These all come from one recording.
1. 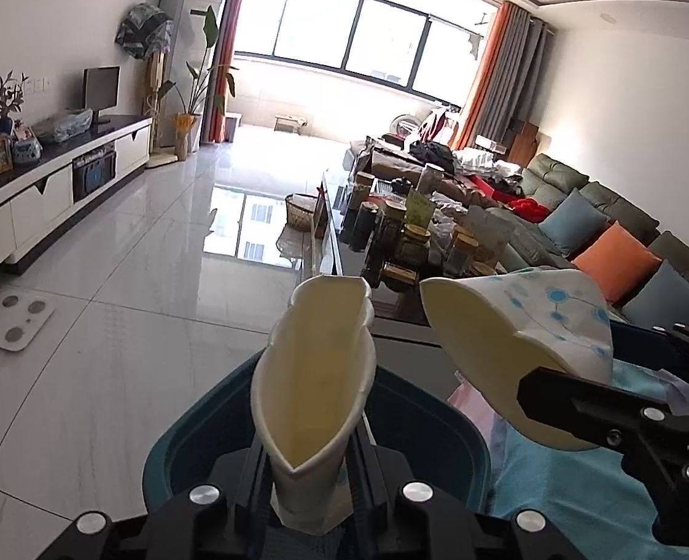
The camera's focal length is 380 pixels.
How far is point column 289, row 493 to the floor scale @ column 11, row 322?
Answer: 56.7 inches
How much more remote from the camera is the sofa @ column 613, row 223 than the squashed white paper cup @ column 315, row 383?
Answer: 68.8 inches
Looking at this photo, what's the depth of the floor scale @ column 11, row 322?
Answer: 37.1 inches
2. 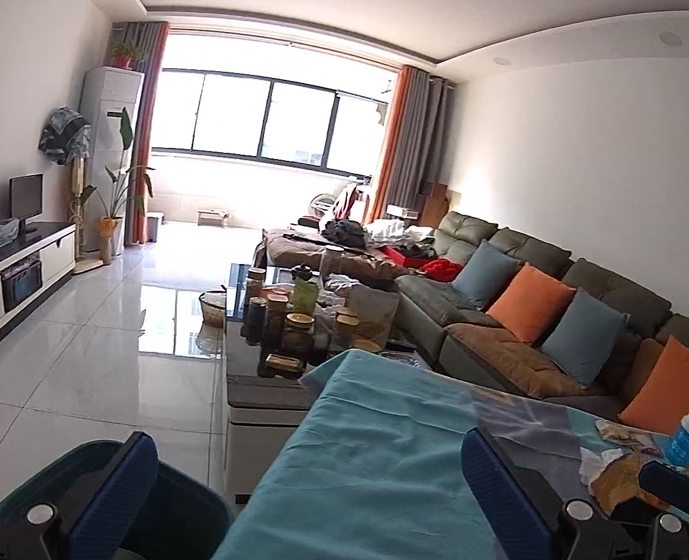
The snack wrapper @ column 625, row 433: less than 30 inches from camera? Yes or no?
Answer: yes
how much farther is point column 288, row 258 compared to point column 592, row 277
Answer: 22.1 inches
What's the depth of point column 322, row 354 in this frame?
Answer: 46.3 inches
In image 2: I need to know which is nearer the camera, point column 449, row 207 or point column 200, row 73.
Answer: point column 449, row 207
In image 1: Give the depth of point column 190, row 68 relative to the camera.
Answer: 102.4 inches
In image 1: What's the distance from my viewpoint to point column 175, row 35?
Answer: 93.8 inches
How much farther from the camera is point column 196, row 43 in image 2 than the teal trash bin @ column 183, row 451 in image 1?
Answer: 129.7 inches
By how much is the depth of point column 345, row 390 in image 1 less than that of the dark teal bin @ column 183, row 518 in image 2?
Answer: 7.8 inches
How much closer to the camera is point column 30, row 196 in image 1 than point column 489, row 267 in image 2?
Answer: 47.5 inches
